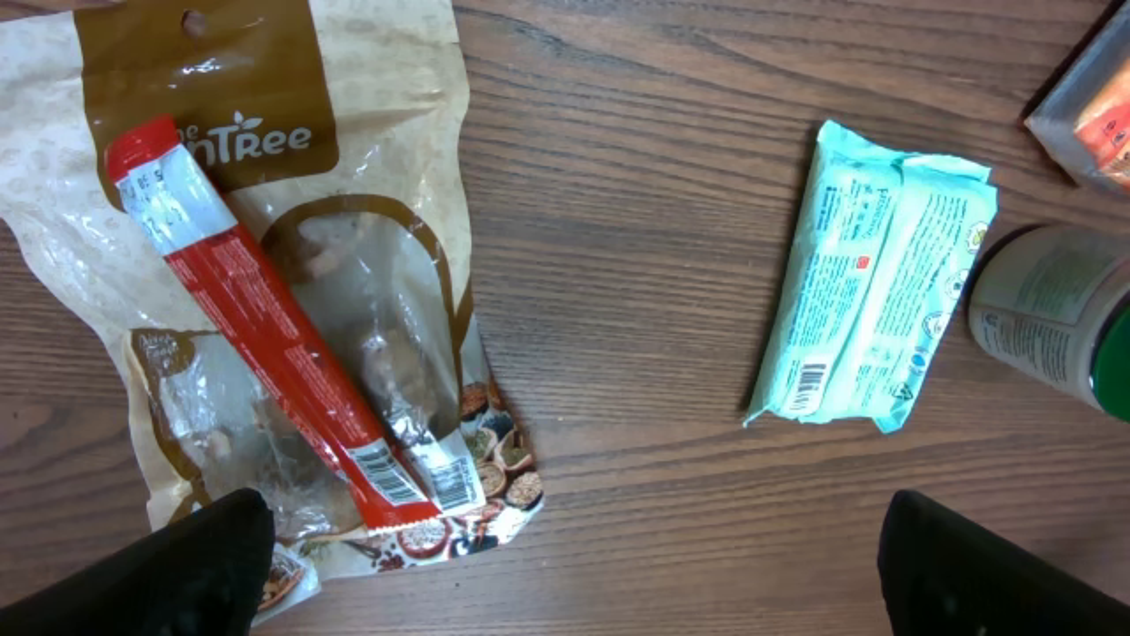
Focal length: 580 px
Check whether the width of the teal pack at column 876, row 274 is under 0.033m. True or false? false
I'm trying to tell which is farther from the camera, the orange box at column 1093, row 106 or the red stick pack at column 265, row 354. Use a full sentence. Comparing the orange box at column 1093, row 106 with the red stick pack at column 265, row 354, the object at greater depth is the orange box.
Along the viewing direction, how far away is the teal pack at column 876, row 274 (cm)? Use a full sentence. In camera coordinates, the teal pack at column 876, row 274 has a depth of 22.9cm.
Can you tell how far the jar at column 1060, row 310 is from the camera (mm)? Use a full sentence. The camera sees the jar at column 1060, row 310 at a depth of 225mm.
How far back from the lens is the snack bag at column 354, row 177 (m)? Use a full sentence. The range from the camera to the snack bag at column 354, row 177 is 0.180m.
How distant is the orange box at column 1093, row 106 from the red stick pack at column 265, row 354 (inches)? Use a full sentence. As the crow flies, the red stick pack at column 265, row 354 to the orange box at column 1093, row 106 is 12.3in.
